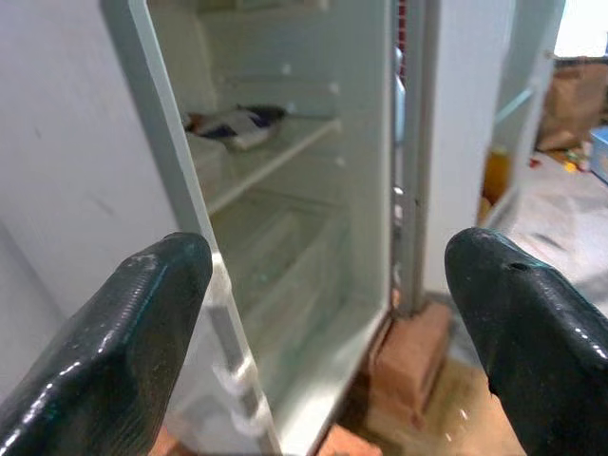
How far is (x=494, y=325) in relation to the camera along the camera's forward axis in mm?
79

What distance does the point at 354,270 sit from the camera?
791 mm

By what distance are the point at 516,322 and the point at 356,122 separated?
0.567 meters

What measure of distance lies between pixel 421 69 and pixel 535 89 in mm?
427

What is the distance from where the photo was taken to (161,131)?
0.737 feet

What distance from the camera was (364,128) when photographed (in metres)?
0.607

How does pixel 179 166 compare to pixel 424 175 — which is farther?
pixel 424 175

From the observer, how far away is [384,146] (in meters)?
0.610

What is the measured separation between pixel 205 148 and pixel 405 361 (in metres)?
0.540

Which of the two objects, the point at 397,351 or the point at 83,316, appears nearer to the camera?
the point at 83,316

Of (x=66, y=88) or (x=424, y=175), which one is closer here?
(x=66, y=88)

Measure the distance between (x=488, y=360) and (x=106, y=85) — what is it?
0.742 ft

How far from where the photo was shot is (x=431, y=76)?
55.2 cm

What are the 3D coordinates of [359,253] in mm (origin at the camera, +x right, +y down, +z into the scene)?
(107, 49, 758)

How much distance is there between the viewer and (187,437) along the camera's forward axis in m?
0.601

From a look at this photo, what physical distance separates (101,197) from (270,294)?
305 mm

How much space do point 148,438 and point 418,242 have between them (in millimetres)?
687

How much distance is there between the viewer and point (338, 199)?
0.708 metres

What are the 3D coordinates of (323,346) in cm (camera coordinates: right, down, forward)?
(3.5, 22.2, 72.7)

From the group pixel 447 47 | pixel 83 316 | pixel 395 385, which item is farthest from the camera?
pixel 395 385

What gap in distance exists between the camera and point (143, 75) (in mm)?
208

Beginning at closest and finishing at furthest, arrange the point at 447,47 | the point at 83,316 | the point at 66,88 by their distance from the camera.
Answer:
the point at 83,316
the point at 66,88
the point at 447,47

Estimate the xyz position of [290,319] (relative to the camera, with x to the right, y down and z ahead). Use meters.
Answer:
(-0.024, 0.147, 0.619)
